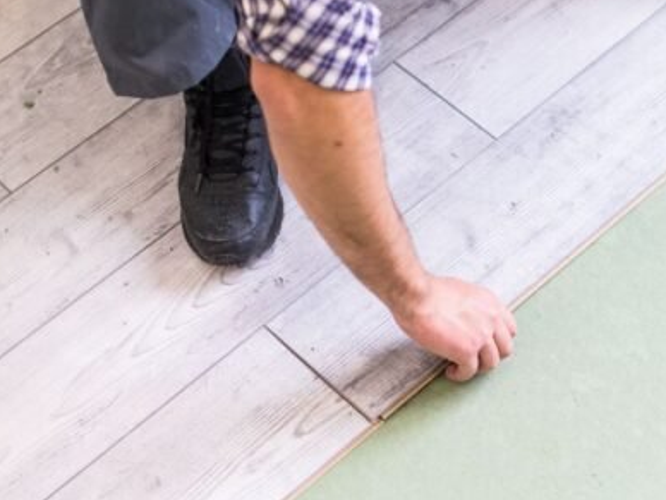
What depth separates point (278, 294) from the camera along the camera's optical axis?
1.41 m

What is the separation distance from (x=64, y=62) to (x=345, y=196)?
0.61 m

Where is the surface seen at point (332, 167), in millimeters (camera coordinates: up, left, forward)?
(58, 0, 1059)

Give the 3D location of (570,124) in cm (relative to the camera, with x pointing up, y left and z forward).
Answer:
(12, -24, 147)

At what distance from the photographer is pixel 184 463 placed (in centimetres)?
132

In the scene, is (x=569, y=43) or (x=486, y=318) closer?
(x=486, y=318)

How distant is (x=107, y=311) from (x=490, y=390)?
0.37m

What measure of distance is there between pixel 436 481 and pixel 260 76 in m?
0.42

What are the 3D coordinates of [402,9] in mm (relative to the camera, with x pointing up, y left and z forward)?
(253, -74, 1587)

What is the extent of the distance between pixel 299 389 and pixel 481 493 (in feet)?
0.64

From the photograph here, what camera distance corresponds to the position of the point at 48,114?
157 centimetres

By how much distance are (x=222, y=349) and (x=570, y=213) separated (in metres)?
0.35

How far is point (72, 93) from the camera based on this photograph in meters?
1.58

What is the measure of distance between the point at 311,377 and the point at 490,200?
25 centimetres

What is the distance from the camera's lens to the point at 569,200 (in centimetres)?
142

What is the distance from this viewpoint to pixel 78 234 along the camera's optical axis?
1479 mm

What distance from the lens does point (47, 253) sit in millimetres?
1469

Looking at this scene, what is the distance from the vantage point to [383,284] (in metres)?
1.18

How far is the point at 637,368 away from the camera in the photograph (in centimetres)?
130
